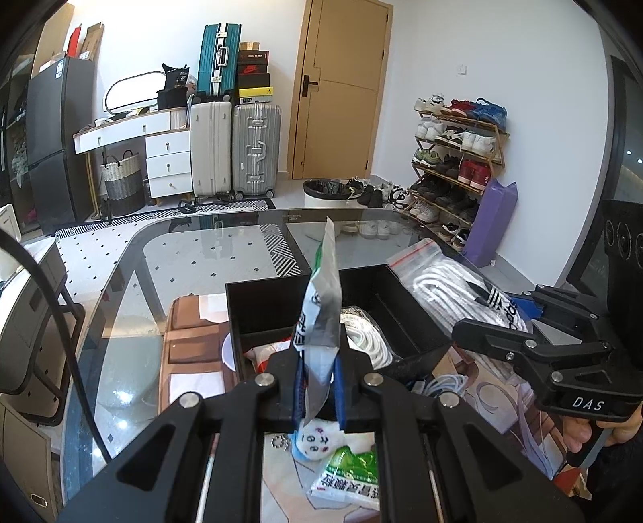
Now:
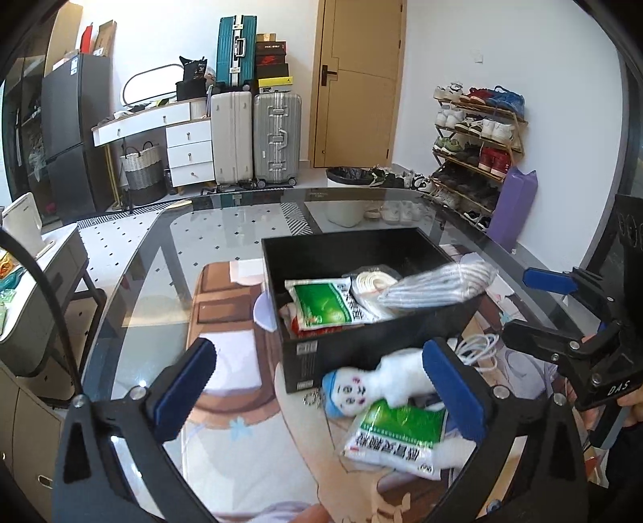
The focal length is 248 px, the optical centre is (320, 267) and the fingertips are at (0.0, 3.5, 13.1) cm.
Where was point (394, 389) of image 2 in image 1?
[356, 438]
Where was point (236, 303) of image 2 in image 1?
[205, 342]
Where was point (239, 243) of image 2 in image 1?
[216, 257]
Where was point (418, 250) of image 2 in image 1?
[388, 288]
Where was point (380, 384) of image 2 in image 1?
[343, 433]
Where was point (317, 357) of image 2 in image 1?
[281, 409]
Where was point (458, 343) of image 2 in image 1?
[426, 384]
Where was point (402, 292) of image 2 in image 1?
[371, 335]
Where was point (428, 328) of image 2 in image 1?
[395, 373]
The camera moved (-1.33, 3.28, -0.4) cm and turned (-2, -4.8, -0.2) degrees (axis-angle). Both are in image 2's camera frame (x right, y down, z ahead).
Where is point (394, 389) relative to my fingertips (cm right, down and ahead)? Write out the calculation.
In image 1: (356, 438)
Lens distortion: too large to triangulate
Depth ≈ 14.6 cm
Right of the camera ≈ 4.9 cm
Down from the camera ≈ 8.2 cm
Offset = (right, down, depth) − fingertips = (4.9, 8.2, 14.6) − (0.0, 3.5, 13.1) = (4.9, 4.7, 1.5) cm
Is that point where the fingertips would close? no
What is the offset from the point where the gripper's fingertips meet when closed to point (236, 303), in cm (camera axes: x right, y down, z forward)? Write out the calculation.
In image 1: (205, 342)
Lens distortion: too large to triangulate
Depth ≈ 25.3 cm
Right of the camera ≈ -9.1 cm
Down from the camera ≈ 3.9 cm
Offset = (right, down, depth) − fingertips = (-9.1, 3.9, 25.3) − (0.0, 3.5, 13.1) = (-9.1, 0.4, 12.2) cm
Is that point where the fingertips would close? no
